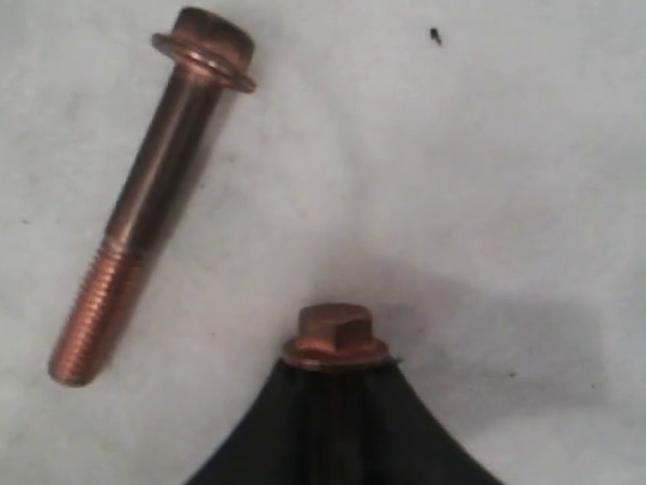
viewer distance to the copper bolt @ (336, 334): 10.5 centimetres
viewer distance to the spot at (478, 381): 11.4 centimetres
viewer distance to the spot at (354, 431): 10.6 centimetres
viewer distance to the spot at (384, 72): 10.8 centimetres
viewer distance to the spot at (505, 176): 11.1 centimetres
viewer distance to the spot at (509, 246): 11.2 centimetres
